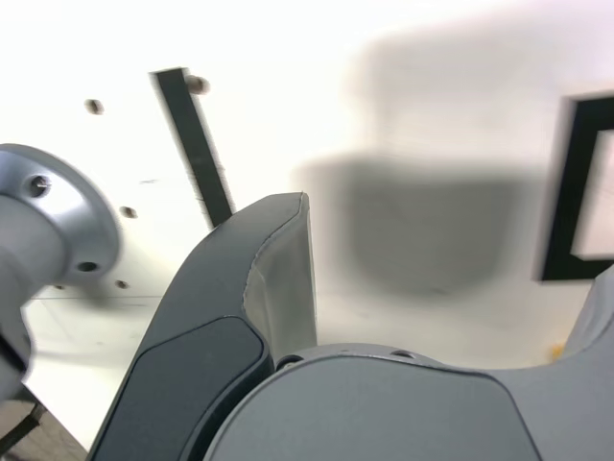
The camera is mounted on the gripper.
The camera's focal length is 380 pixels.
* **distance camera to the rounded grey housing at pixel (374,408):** 5.5 centimetres
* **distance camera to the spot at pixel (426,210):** 20.4 centimetres
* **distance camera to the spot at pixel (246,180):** 21.2 centimetres
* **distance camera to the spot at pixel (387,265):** 22.9 centimetres
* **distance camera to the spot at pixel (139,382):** 6.7 centimetres
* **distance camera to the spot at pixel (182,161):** 21.2 centimetres
